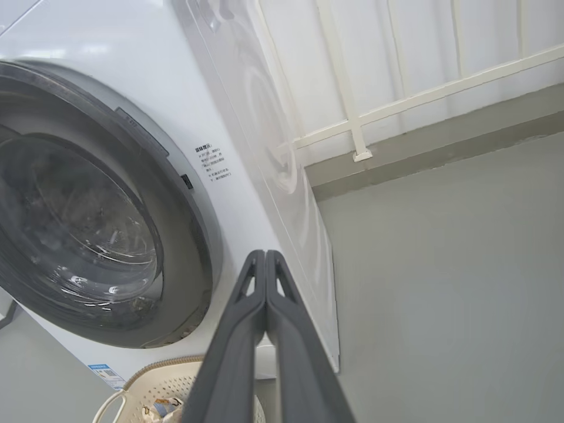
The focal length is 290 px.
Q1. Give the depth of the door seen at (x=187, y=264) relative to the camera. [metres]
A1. 0.375

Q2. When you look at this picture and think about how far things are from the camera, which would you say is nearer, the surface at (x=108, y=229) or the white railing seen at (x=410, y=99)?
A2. surface at (x=108, y=229)

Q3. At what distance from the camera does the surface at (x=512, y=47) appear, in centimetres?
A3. 97.6

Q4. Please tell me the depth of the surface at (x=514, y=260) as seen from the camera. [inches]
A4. 25.3

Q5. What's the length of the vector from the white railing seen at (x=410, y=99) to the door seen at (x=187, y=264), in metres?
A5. 1.023

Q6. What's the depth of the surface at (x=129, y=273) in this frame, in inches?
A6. 19.8

